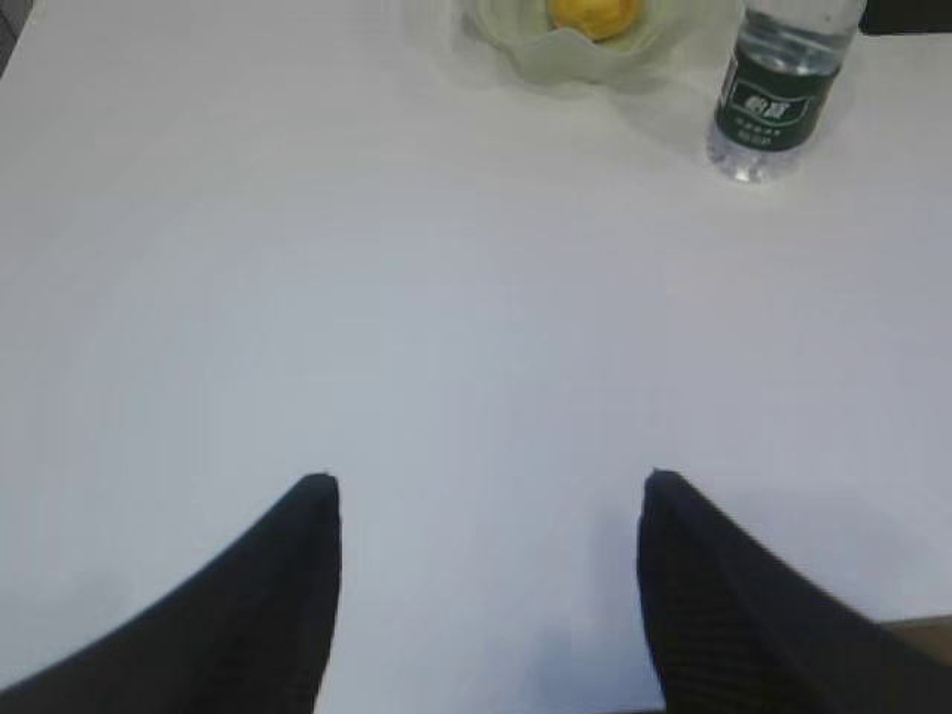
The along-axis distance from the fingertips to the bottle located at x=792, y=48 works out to thirty-two centimetres.
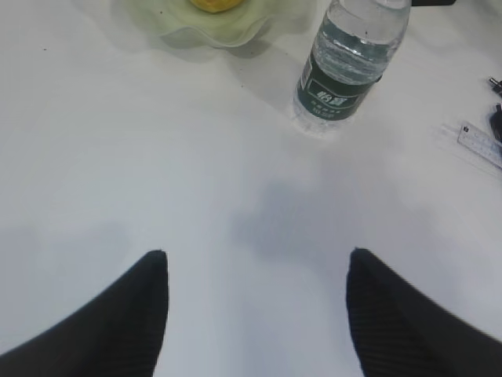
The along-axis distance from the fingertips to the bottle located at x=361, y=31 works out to eighteen centimetres.
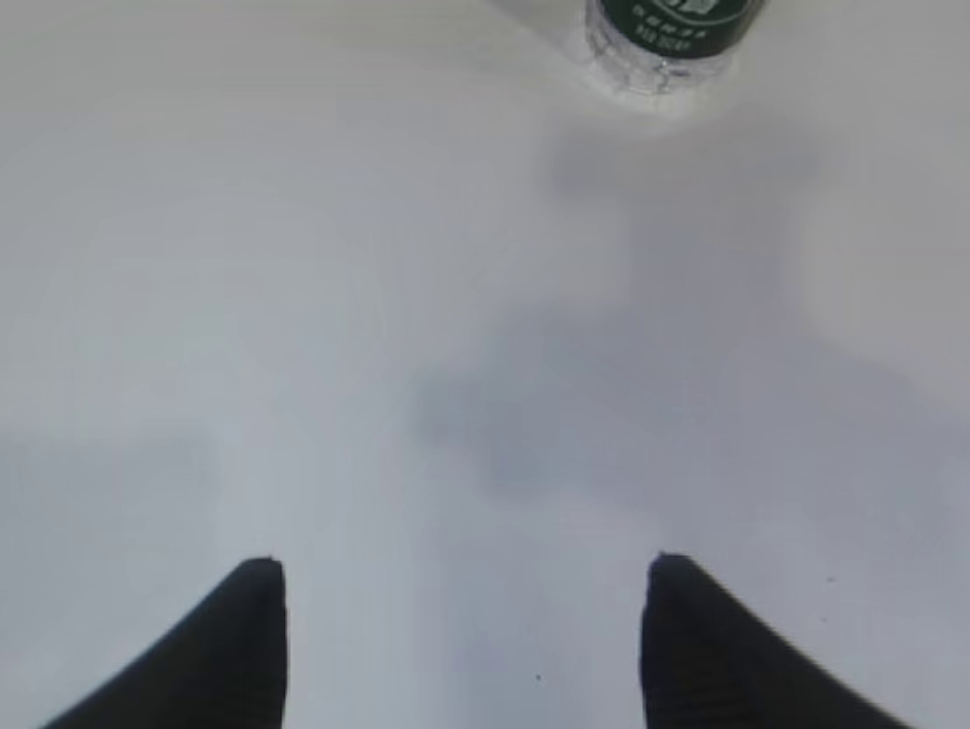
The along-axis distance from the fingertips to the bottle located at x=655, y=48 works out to twenty-two centimetres.
